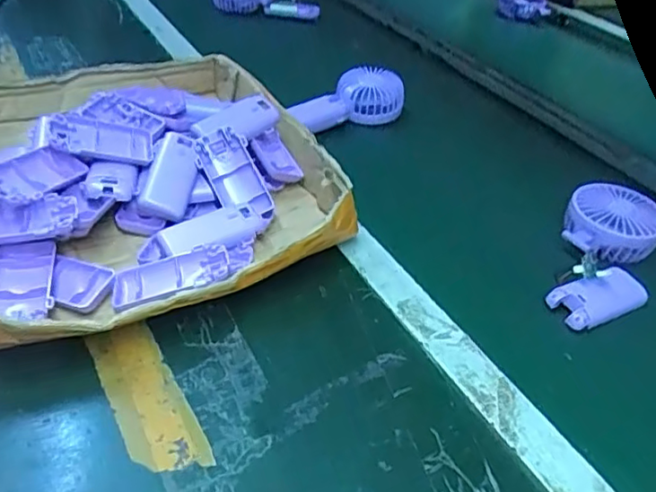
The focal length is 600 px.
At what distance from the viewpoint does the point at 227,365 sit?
17.98 inches

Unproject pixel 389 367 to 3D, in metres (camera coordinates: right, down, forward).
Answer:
(0.048, 0.096, 0.477)

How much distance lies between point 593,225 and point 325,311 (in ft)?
0.956

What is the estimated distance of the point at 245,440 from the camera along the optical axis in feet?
1.335

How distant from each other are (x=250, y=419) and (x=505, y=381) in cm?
19.9

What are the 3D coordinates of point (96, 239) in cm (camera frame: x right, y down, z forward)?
(-21.7, -0.6, 55.0)

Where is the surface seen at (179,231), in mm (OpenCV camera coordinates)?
(-135, -13, 539)

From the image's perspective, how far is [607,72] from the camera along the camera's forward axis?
4.784 feet

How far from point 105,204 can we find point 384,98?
416mm

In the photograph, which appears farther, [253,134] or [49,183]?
[253,134]

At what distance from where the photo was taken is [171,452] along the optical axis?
39.4cm

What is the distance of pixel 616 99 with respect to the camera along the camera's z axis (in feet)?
4.876

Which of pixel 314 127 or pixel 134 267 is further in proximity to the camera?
pixel 314 127

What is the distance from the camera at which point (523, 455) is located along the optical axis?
0.427m

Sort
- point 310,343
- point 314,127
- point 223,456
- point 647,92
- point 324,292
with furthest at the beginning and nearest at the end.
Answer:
point 647,92 > point 314,127 > point 324,292 > point 310,343 > point 223,456

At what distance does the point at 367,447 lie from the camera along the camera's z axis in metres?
0.420

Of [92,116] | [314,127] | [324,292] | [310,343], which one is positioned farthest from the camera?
[314,127]

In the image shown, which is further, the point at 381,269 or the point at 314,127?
the point at 314,127

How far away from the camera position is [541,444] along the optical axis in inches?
17.10

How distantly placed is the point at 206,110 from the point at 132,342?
0.976 feet

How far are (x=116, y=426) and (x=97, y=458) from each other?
0.026m

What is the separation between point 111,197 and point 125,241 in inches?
1.72

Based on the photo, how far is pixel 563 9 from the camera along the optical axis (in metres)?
1.316
